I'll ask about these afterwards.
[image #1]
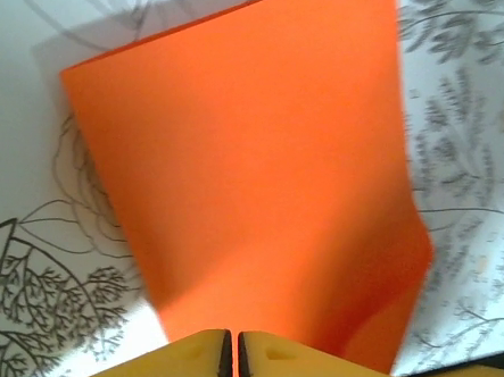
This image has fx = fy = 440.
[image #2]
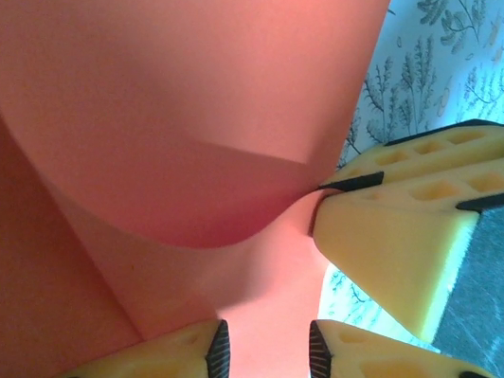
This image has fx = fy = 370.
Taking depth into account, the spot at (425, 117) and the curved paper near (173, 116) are 13 cm apart.
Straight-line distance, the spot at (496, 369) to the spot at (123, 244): 9 cm.
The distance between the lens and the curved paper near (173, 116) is 7 cm.
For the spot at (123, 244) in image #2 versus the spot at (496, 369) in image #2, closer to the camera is the spot at (123, 244) in image #2.
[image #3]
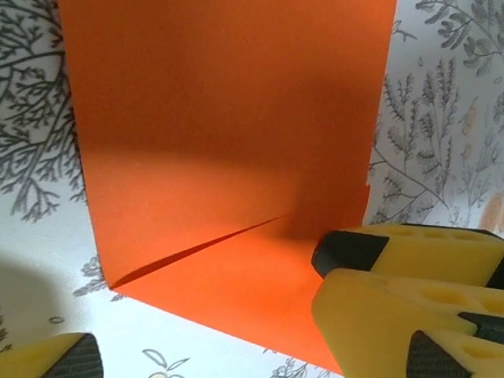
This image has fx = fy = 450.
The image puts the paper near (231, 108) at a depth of 11 cm.
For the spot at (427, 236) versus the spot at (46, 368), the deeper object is the spot at (427, 236).
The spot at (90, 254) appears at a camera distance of 10 cm.
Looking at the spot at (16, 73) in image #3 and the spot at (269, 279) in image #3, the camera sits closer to the spot at (16, 73) in image #3.
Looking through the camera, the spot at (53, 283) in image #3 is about 9 cm away.
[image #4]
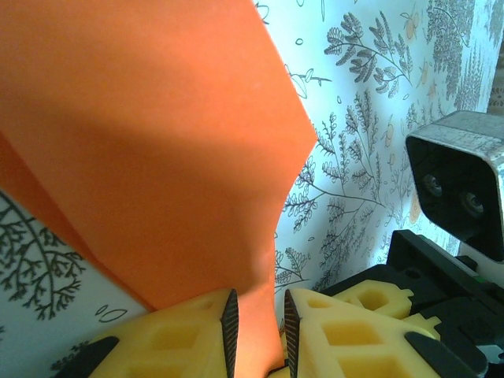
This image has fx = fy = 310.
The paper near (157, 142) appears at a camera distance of 7 cm.
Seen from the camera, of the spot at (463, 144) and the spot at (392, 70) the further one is the spot at (392, 70).
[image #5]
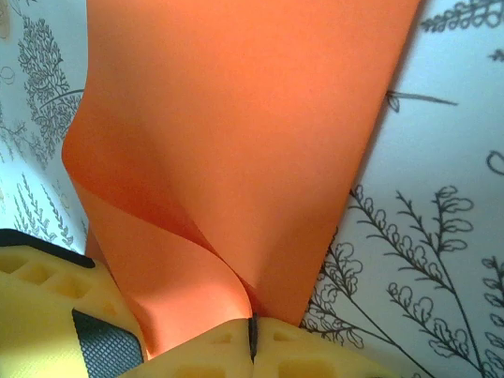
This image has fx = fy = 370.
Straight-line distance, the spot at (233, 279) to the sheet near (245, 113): 4 cm.
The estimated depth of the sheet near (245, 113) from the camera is 8 cm.
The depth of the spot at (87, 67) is 12 cm.
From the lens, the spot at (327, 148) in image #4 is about 13 cm away.
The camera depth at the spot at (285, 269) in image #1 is 13 cm.
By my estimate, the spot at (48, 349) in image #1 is 9 cm from the camera.
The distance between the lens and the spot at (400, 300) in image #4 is 12 cm.
